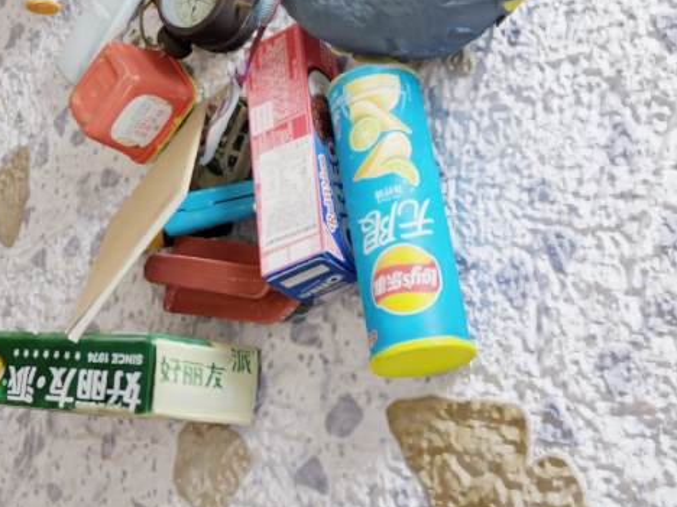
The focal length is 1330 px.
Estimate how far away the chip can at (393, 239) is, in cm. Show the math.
Opposite edges: (375, 63), (426, 376)
Physical size across the view ≈ 22.0 cm
Size in pixels = √((426 − 375)² + (376 − 63)²) = 317 px
Distance from the camera = focal length × physical size ÷ size in pixels = 1330 × 22.0 ÷ 317 = 92.3 cm
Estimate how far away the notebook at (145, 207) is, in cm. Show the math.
Opposite edges: (199, 141), (65, 332)
Physical size across the view ≈ 18.8 cm
Size in pixels = √((199 − 65)² + (332 − 141)²) = 233 px
Distance from the camera = focal length × physical size ÷ size in pixels = 1330 × 18.8 ÷ 233 = 107.3 cm
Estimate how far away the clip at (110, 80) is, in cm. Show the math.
Opposite edges: (69, 97), (165, 97)
Physical size across the view ≈ 8.7 cm
Size in pixels = 165 − 69 = 96 px
Distance from the camera = focal length × physical size ÷ size in pixels = 1330 × 8.7 ÷ 96 = 120.5 cm
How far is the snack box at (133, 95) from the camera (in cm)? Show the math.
Opposite edges: (162, 51), (97, 142)
Physical size across the view ≈ 9.7 cm
Size in pixels = √((162 − 97)² + (142 − 51)²) = 112 px
Distance from the camera = focal length × physical size ÷ size in pixels = 1330 × 9.7 ÷ 112 = 115.2 cm
